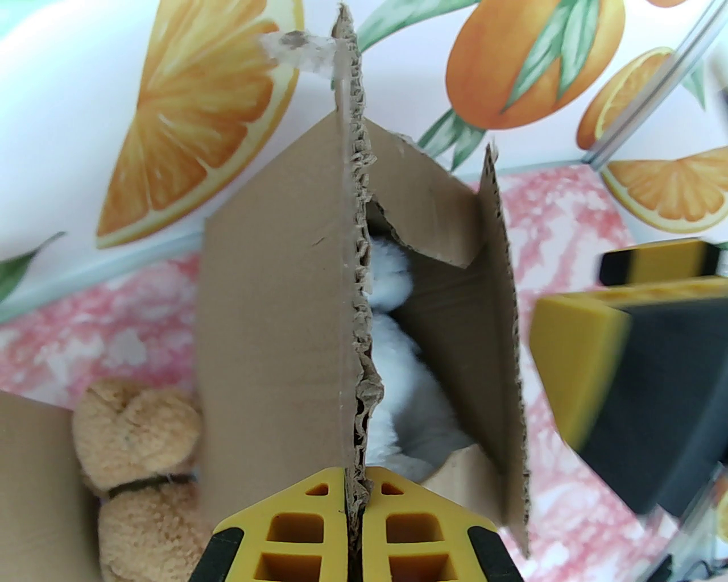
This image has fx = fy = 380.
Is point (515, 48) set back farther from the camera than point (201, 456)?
yes
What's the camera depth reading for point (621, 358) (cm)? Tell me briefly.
6.2 cm or so.
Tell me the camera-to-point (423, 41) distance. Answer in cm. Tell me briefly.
Around 27.1 cm.
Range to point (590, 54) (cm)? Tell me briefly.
32.2 cm.
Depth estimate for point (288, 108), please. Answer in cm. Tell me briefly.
It's 30.1 cm away.
